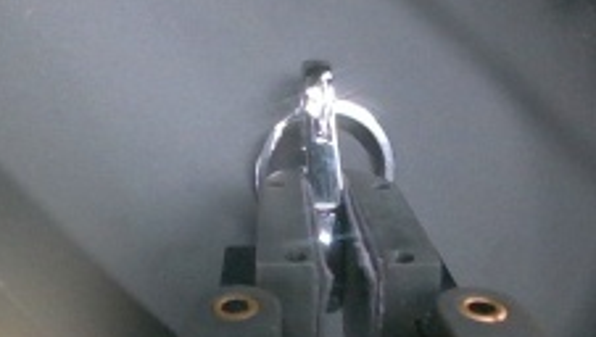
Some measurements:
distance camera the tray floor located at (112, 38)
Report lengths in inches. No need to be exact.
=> 5 inches
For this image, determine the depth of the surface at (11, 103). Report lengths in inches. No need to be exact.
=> 4 inches
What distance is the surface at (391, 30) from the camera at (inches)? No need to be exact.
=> 5 inches
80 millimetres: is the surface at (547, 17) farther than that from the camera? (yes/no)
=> yes
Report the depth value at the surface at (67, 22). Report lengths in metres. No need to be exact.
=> 0.12 metres
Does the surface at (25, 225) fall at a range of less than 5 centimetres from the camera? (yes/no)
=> no
